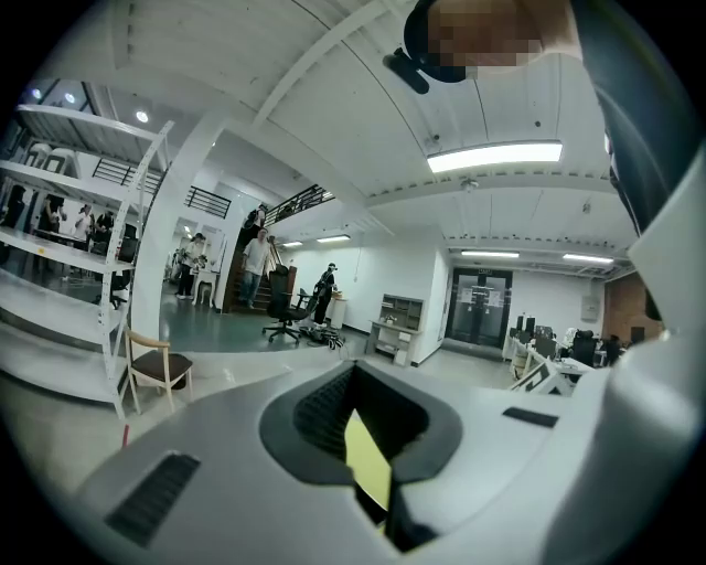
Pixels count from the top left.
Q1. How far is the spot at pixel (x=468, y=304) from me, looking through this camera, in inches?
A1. ~174.1 in

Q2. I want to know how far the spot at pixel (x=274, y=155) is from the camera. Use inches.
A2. ~58.3 in

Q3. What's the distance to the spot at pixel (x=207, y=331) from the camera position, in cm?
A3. ~166.4 cm

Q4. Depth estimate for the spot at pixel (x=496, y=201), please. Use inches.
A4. ~71.0 in

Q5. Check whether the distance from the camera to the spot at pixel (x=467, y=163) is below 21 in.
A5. No

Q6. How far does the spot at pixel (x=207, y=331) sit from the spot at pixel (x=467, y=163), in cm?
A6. ~329.9 cm

